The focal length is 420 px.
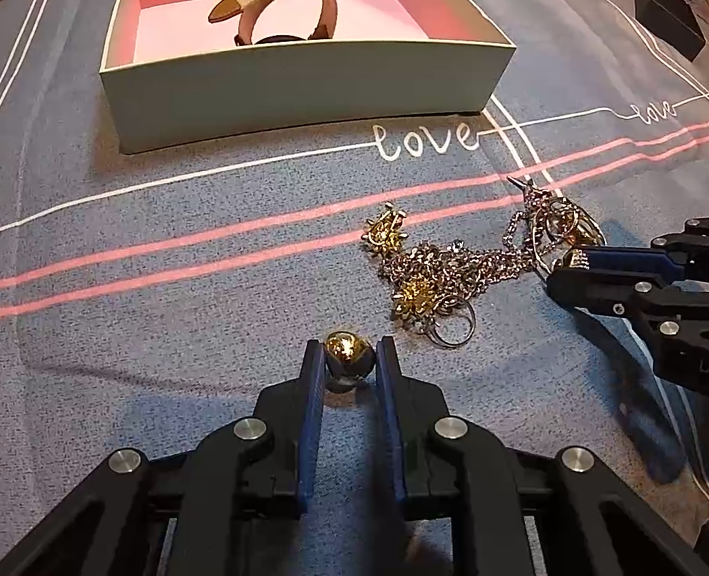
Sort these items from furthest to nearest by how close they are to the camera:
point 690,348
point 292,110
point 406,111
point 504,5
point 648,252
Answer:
point 504,5 → point 406,111 → point 292,110 → point 648,252 → point 690,348

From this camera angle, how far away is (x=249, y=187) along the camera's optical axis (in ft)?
0.552

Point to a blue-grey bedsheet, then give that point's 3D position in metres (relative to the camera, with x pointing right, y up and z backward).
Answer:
[83, 263], at (-0.110, 0.007, -0.143)

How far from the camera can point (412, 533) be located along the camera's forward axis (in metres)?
0.118

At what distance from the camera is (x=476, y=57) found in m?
0.180

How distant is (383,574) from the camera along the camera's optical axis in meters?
0.111

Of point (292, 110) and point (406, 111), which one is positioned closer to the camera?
point (292, 110)

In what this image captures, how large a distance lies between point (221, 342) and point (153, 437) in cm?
4.2

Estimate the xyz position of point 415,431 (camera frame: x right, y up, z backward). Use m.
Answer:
(0.013, -0.031, -0.085)

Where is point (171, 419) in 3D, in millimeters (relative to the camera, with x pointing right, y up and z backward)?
(-61, -45, -124)

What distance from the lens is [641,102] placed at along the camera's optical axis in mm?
273

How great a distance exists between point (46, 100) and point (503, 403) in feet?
0.927

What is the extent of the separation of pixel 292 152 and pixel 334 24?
0.087 meters

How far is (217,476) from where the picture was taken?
6.8cm

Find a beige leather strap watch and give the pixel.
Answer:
[279,9]

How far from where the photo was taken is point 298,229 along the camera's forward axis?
16.5cm

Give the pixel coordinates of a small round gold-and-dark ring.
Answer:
(350,355)

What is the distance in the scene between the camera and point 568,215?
0.198 metres

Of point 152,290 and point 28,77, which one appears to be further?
point 28,77
